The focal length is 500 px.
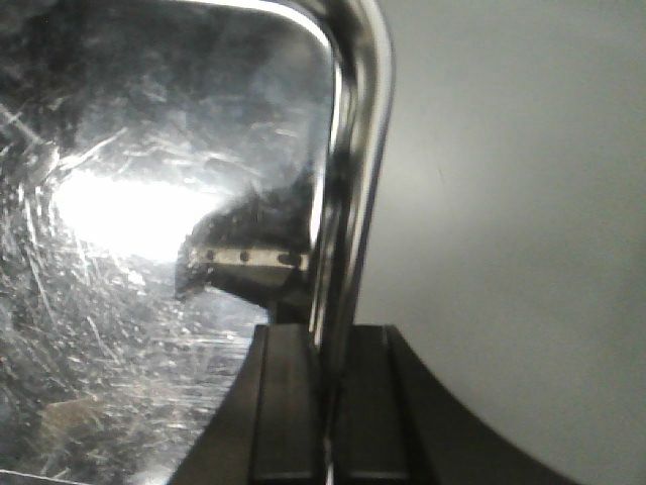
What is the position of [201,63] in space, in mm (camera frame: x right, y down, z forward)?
(-37, -50, 154)

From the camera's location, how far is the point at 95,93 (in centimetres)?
15.3

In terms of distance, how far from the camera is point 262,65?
0.489 feet

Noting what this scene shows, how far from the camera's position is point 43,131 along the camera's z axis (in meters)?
0.149

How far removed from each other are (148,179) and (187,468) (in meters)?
0.110

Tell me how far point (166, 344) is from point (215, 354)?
0.019 m

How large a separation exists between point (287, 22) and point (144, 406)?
12.3 centimetres

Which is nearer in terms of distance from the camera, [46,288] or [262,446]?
[262,446]

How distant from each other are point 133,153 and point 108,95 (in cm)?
1.8

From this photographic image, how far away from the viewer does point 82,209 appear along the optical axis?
0.156 meters

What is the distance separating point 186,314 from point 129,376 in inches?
0.99

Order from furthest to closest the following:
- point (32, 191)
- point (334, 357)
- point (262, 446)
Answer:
point (32, 191), point (334, 357), point (262, 446)

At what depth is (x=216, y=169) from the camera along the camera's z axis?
162mm

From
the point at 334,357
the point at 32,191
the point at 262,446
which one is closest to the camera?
the point at 262,446

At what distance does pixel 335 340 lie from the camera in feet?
0.358

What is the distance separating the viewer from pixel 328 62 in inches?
5.44

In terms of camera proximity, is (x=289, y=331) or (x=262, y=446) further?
(x=289, y=331)

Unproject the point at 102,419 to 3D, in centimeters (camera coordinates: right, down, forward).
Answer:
(-6.8, 6.0, 15.6)

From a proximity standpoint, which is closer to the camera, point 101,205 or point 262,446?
point 262,446

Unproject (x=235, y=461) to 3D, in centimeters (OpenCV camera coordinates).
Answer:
(-1.2, 3.3, 7.0)

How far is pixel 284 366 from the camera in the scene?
9.5 cm

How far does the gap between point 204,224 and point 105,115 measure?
1.76 inches

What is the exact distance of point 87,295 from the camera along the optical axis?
0.155m
